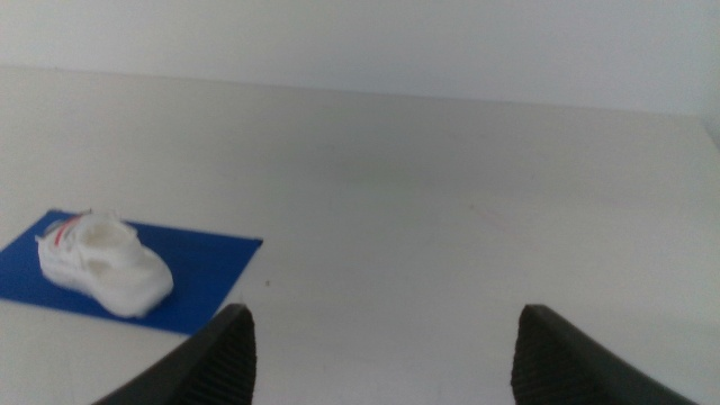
### How long is the shoe seen at (105, 267) please (m)? Just the number.
0.100

### Tell me the width of the shoe seen at (105, 267) in the real world. (in m) Just the number.
0.055

### Judging from the image, how far is the shoe seen at (105, 267) from the mat seen at (208, 270) (m)? Just the number.
0.071

